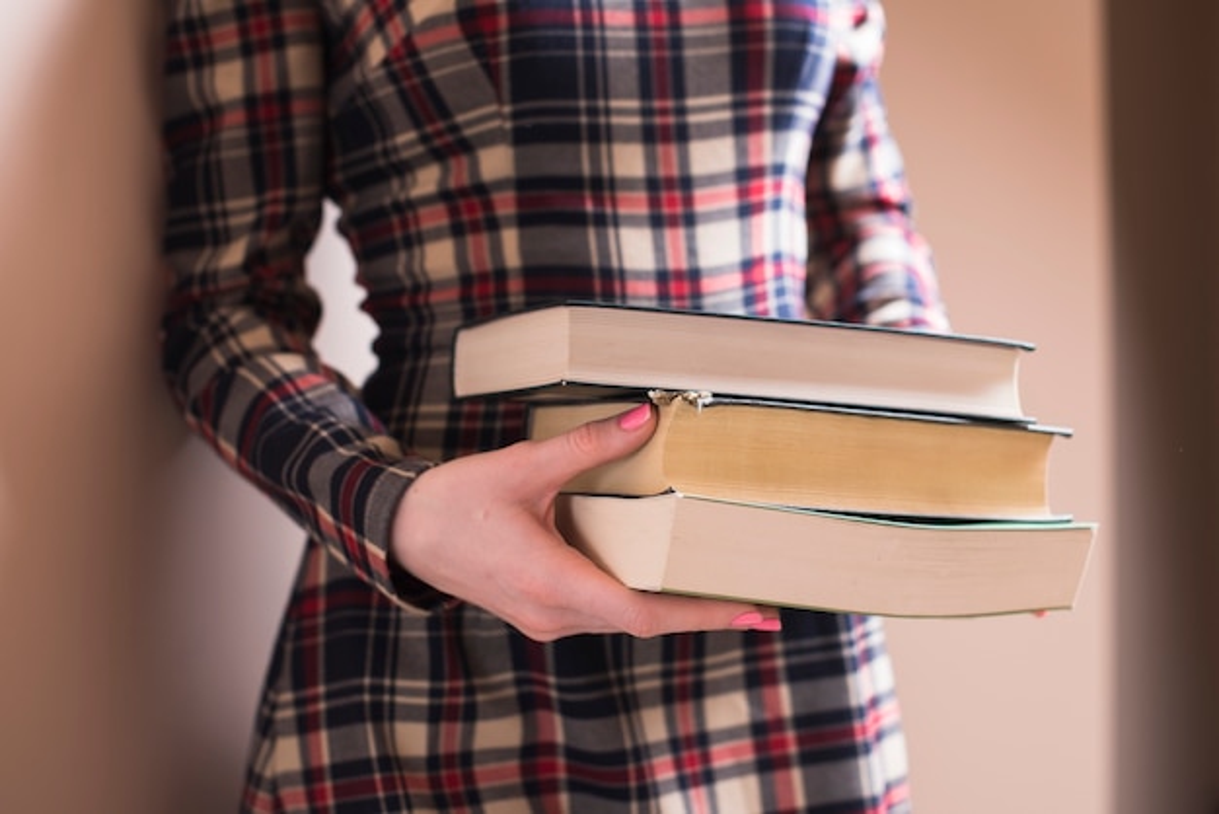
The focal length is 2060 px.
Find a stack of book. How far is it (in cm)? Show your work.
Position in the image: (793, 460)
Opposite edges: (454, 372), (1091, 536)
Size in the image = sqrt((1091 - 454)^2 + (536 - 372)^2) = 658 px
True size ≈ 25.0 cm
Depth = focal length * true size / size in the image = 2060 * 25.0 / 658 = 78.3 cm
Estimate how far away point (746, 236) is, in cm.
96.2
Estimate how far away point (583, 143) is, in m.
0.939
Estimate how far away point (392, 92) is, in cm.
95.6
